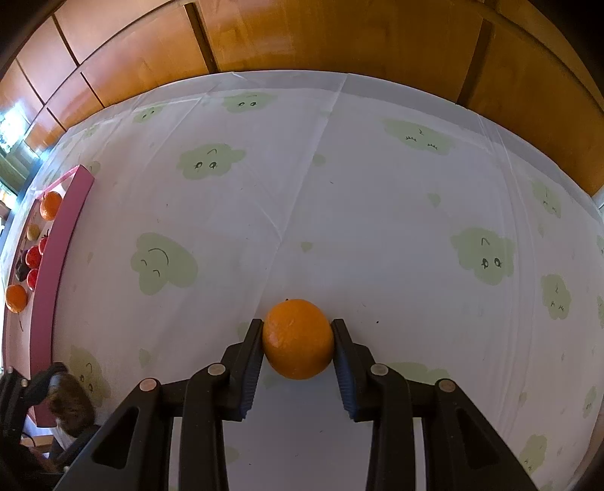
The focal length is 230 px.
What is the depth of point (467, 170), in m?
0.15
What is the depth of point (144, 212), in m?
0.16
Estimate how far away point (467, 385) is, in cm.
10.0
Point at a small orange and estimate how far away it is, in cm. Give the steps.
Position in the image: (296, 331)
Endpoints: (264, 352), (330, 326)
Span in pixels = √((330 − 264)² + (352 − 326)²) = 71 px
True span ≈ 3.2 cm
Distance = focal length × true span ÷ span in pixels = 230 × 3.2 ÷ 71 = 10.4 cm
